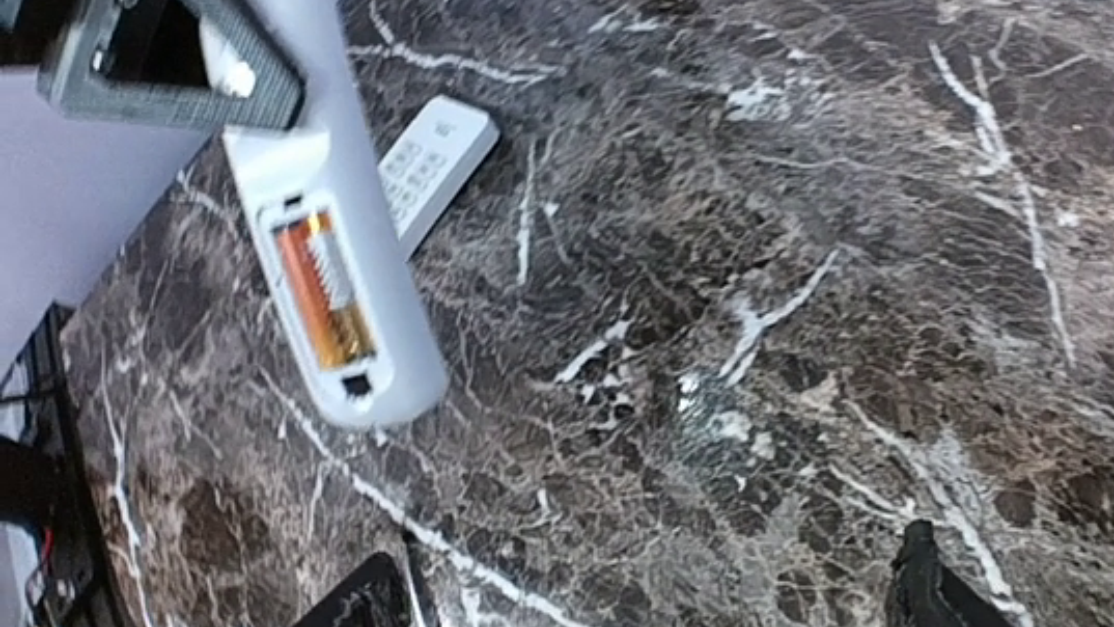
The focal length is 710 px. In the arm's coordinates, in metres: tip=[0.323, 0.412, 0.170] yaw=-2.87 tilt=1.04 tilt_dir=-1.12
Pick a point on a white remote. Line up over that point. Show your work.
White remote: pixel (436, 156)
Where the gripper would land: (785, 613)
Gap right in the image ≈ -0.164 m
Gap up in the image ≈ 0.228 m
Image right, in the arm's axes = (cos(yaw), sin(yaw)) = (cos(-2.87), sin(-2.87)) = (-0.963, -0.268)
Image up, in the arm's axes = (-sin(yaw), cos(yaw)) = (0.268, -0.963)
Move = gap right × image right + gap up × image up = -0.164 × (-0.963, -0.268) + 0.228 × (0.268, -0.963) = (0.219, -0.176) m
New position = tip + move = (0.323, 0.412) + (0.219, -0.176) = (0.542, 0.236) m
Length of the move = √(0.219² + (-0.176)²) = 0.281 m
Lined up already (within 0.02 m)? 0.281 ≥ 0.02, so no
